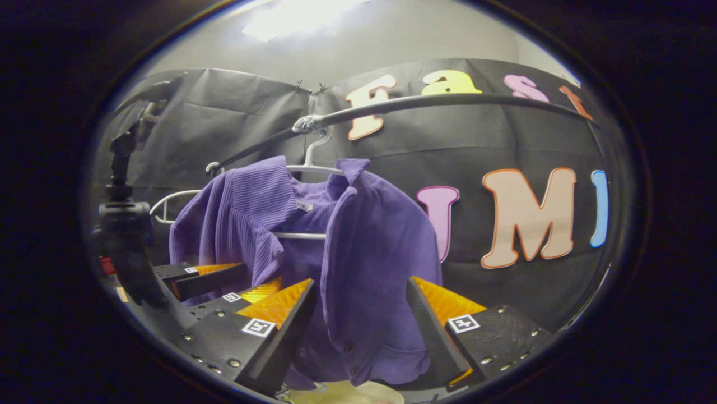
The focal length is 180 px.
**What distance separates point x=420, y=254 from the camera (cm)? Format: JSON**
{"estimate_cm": 24.9}

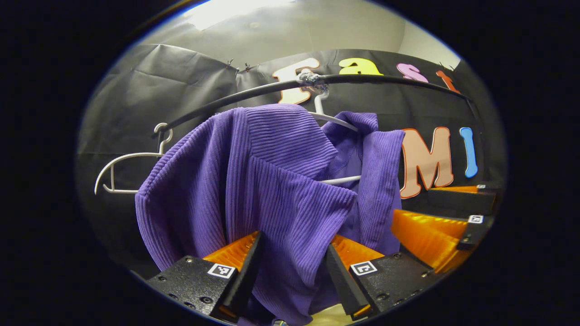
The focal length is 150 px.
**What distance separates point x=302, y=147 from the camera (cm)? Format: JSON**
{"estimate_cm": 13.0}

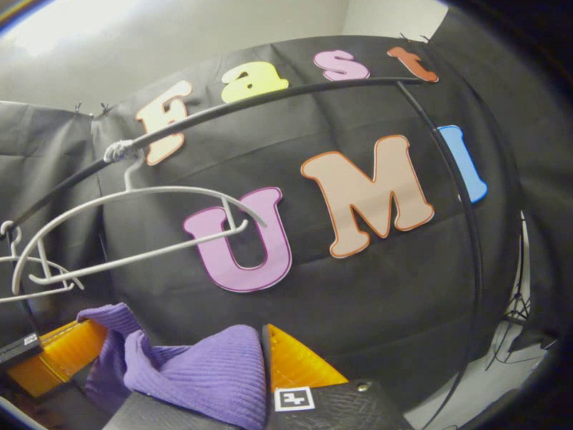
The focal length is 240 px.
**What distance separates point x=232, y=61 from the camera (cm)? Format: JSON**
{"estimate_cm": 75.7}

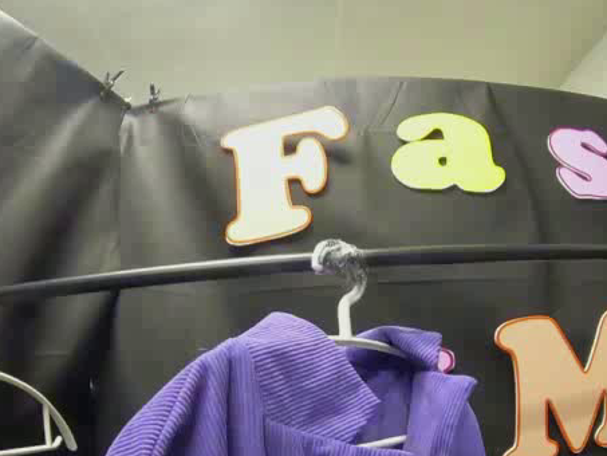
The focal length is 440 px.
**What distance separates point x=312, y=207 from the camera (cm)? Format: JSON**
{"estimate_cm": 78.8}

